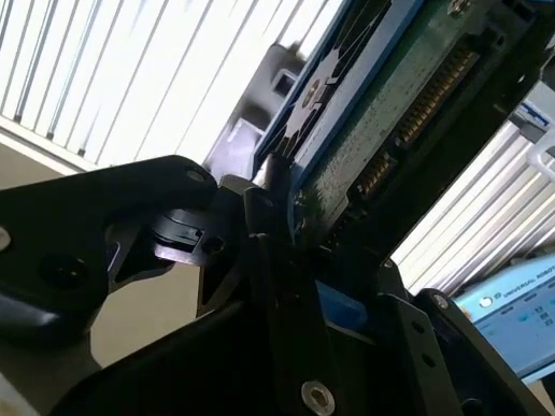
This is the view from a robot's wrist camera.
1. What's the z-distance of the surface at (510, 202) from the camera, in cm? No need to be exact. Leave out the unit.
53
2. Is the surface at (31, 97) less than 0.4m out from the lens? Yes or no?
no
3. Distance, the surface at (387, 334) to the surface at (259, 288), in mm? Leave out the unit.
34
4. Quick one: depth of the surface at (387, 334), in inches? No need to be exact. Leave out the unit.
4
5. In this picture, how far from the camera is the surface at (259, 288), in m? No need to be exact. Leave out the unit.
0.09
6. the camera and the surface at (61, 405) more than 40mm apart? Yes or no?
yes
